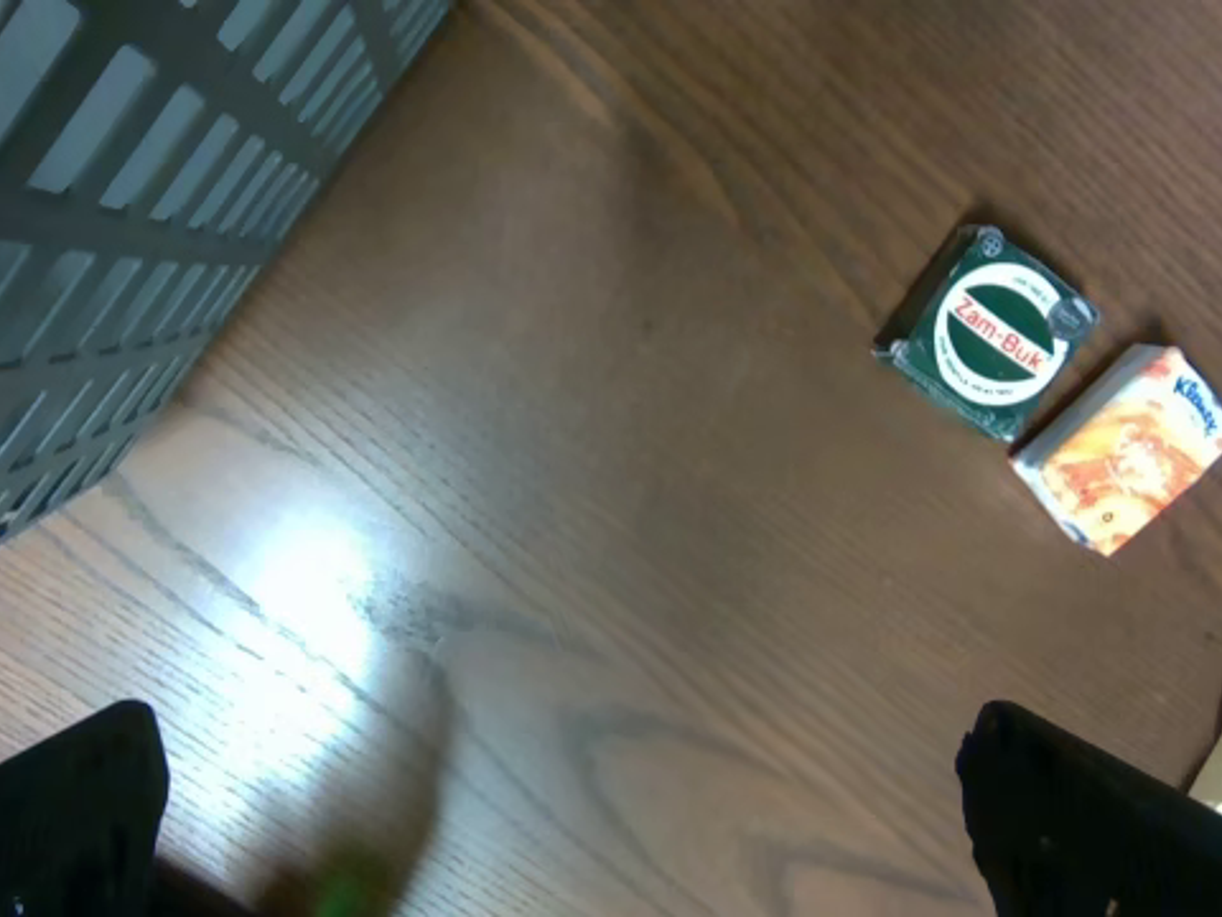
Would a ruler show the orange box @ <1136, 441> as wider than 3 centimeters? Yes.
